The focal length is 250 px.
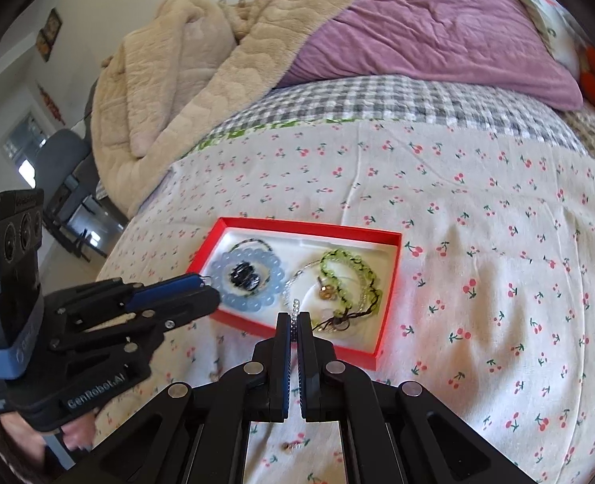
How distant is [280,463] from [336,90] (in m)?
0.518

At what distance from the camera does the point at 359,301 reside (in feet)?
0.547

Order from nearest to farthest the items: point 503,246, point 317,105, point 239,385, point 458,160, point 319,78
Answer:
1. point 239,385
2. point 503,246
3. point 458,160
4. point 317,105
5. point 319,78

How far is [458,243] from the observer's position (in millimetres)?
191

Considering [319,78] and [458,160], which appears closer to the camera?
[458,160]

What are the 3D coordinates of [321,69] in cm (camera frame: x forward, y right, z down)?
(45.1, 5.5, -39.1)

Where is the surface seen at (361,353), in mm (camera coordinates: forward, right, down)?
(128, 37, 64)

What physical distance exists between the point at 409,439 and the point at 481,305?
16.0cm

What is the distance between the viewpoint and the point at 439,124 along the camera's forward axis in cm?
25.4

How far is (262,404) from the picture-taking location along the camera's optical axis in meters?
0.065

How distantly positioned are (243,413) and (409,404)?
0.050 m

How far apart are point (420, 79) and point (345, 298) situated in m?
0.477

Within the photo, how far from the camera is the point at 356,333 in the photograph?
0.152 metres

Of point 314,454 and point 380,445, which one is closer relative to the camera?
point 380,445

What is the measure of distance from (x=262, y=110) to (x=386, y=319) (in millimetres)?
434

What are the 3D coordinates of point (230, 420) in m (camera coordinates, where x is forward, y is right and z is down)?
(0.052, -0.018, 0.048)

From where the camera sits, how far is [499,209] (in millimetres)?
183

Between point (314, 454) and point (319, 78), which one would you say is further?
point (319, 78)

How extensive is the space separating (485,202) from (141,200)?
688mm

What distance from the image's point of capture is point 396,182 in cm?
26.7

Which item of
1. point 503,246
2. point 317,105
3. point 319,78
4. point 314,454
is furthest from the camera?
point 319,78

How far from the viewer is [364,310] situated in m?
0.160

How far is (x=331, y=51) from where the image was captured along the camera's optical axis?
16.45 inches
